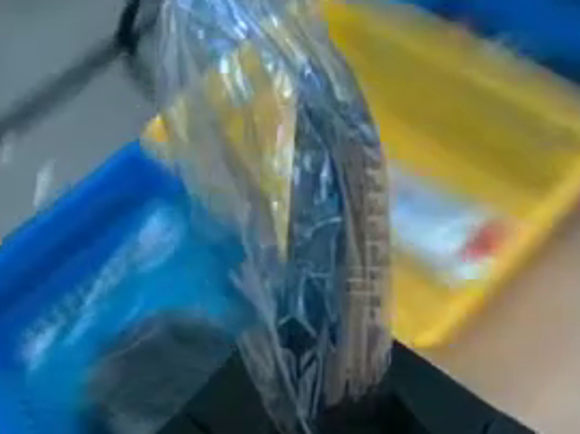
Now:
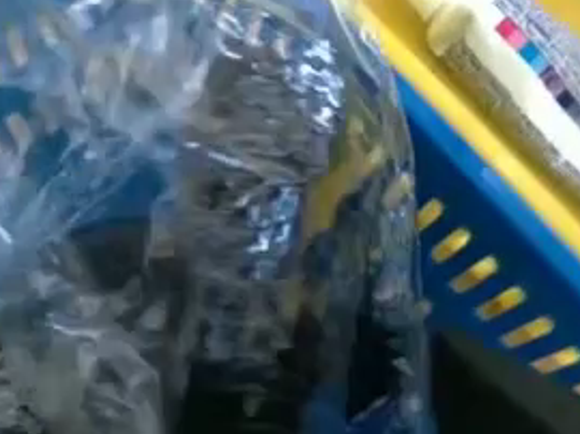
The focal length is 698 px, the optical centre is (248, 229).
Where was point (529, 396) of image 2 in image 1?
on the gripper
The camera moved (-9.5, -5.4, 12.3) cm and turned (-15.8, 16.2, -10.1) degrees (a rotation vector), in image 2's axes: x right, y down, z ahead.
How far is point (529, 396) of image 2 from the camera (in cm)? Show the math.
In image 1: it moves with the camera, so can't triangulate
Estimated depth ~ 7.9 cm
